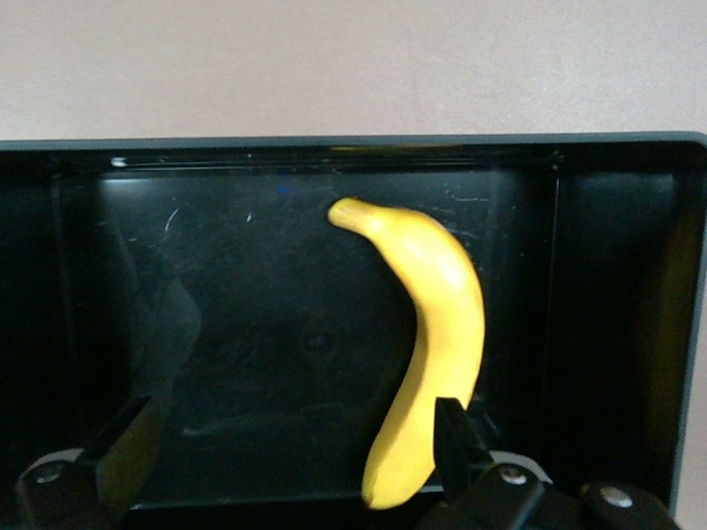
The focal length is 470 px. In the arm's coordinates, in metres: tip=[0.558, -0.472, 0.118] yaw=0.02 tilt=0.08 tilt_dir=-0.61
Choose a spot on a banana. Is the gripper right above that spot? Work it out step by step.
Banana: pixel (435, 337)
Spot straight below the gripper: (294, 320)
Error right in the picture ≈ 0.077 m
Error up in the picture ≈ -0.002 m
Picture right, in the arm's axes = (cos(yaw), sin(yaw)) = (cos(0.02), sin(0.02)) = (1.000, 0.020)
Picture up, in the arm's axes = (-sin(yaw), cos(yaw)) = (-0.020, 1.000)
Move = error right * picture right + error up * picture up = 0.077 * (1.000, 0.020) + (-0.002) * (-0.020, 1.000) = (0.077, 0.000) m
New position = tip + move = (0.558, -0.472) + (0.077, 0.000) = (0.635, -0.472) m
Distance to move = sqrt(0.077^2 + 0.000^2) = 0.077 m
Lined up (within 0.02 m)? 0.077 >= 0.02, so no
